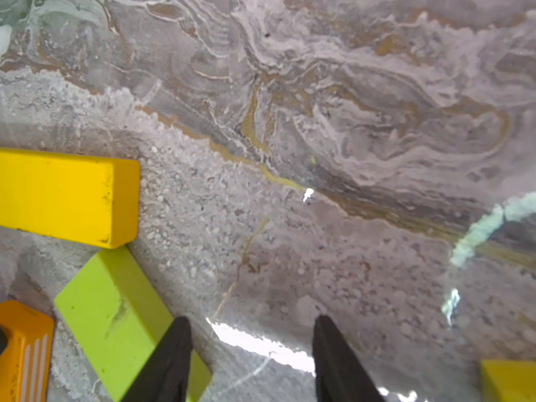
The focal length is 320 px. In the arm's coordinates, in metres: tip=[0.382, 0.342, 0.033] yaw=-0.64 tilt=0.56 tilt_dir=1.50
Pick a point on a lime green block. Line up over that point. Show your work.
Lime green block: at (118, 318)
Where the gripper would land: (265, 309)
Gap right in the picture ≈ -0.051 m
Gap up in the picture ≈ -0.005 m
Picture right, in the arm's axes = (cos(yaw), sin(yaw)) = (cos(-0.64), sin(-0.64)) = (0.802, -0.597)
Picture up, in the arm's axes = (-sin(yaw), cos(yaw)) = (0.597, 0.802)
Move = gap right × picture right + gap up × picture up = -0.051 × (0.802, -0.597) + (-0.005) × (0.597, 0.802) = (-0.044, 0.026) m
Target = tip + move = (0.382, 0.342) + (-0.044, 0.026) = (0.338, 0.368) m
Distance to move = √((-0.044)² + 0.026²) = 0.051 m
Lined up before the move (within 0.02 m)? 0.051 ≥ 0.02, so no
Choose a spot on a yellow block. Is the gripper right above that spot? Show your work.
Yellow block: at (59, 195)
Where the gripper would land: (265, 309)
Gap right in the picture ≈ -0.077 m
Gap up in the picture ≈ 0.036 m
Picture right, in the arm's axes = (cos(yaw), sin(yaw)) = (cos(-0.64), sin(-0.64)) = (0.802, -0.597)
Picture up, in the arm's axes = (-sin(yaw), cos(yaw)) = (0.597, 0.802)
Move = gap right × picture right + gap up × picture up = -0.077 × (0.802, -0.597) + 0.036 × (0.597, 0.802) = (-0.040, 0.075) m
Target = tip + move = (0.382, 0.342) + (-0.040, 0.075) = (0.342, 0.417) m
Distance to move = √((-0.040)² + 0.075²) = 0.085 m
Lined up (within 0.02 m)? 0.085 ≥ 0.02, so no
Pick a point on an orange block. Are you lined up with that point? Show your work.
Orange block: at (9, 394)
Where the gripper would land: (265, 309)
Gap right in the picture ≈ -0.110 m
Gap up in the picture ≈ -0.045 m
Picture right, in the arm's axes = (cos(yaw), sin(yaw)) = (cos(-0.64), sin(-0.64)) = (0.802, -0.597)
Picture up, in the arm's axes = (-sin(yaw), cos(yaw)) = (0.597, 0.802)
Move = gap right × picture right + gap up × picture up = -0.110 × (0.802, -0.597) + (-0.045) × (0.597, 0.802) = (-0.115, 0.030) m
Target = tip + move = (0.382, 0.342) + (-0.115, 0.030) = (0.267, 0.372) m
Distance to move = √((-0.115)² + 0.030²) = 0.119 m
Lined up (within 0.02 m)? 0.119 ≥ 0.02, so no
